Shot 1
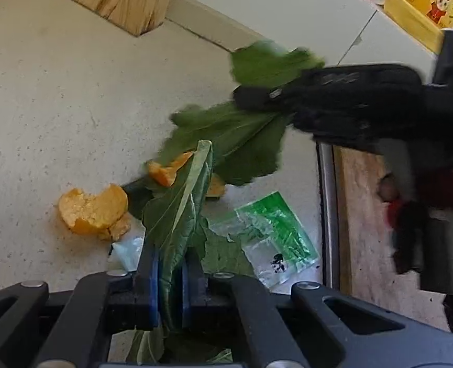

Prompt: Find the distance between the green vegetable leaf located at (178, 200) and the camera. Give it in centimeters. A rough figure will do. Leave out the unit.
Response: 13

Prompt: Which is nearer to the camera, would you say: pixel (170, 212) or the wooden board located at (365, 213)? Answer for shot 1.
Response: pixel (170, 212)

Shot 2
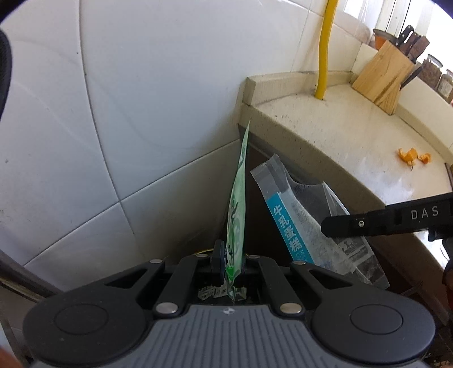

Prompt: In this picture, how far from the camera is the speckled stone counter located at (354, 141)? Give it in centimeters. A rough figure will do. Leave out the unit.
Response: 28

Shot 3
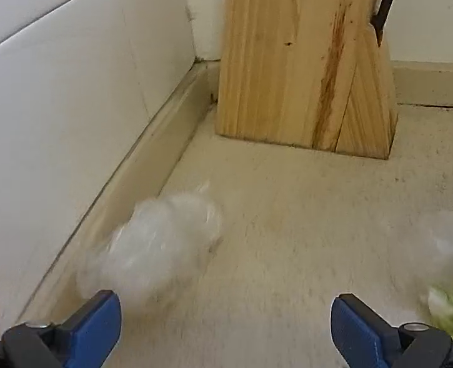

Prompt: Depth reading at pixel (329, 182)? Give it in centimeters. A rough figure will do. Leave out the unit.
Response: 36

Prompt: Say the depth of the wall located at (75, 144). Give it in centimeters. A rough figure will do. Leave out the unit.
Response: 29

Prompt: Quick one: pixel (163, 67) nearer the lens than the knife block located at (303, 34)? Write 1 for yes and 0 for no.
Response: 0

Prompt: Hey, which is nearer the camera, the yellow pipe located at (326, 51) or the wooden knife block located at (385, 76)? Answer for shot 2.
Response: yellow pipe

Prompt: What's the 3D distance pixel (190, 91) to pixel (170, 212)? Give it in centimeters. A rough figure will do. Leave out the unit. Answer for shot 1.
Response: 30

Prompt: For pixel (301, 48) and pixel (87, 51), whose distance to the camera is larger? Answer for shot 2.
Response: pixel (301, 48)

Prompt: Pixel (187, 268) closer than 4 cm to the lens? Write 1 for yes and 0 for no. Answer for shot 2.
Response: 0

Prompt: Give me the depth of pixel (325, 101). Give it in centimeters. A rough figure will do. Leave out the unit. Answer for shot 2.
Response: 37

